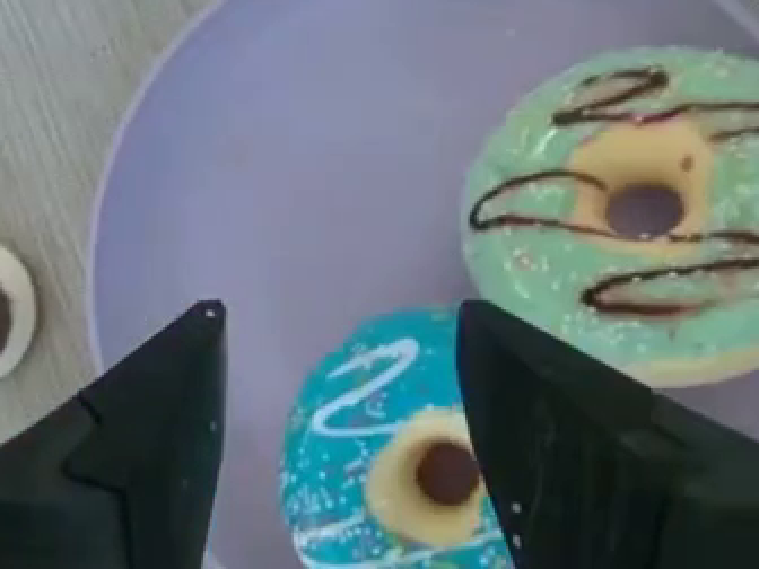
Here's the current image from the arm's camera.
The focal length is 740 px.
Going sideways from the left border of the picture to the green-white donut at <662, 213>, would the path cross the blue donut at <434, 466>'s horizontal position?
A: yes
B: no
Answer:
A
In the camera view, does sliding the blue donut at <434, 466> toward the green-white donut at <662, 213> mean moving it left or right?
A: right
B: left
Answer:
A
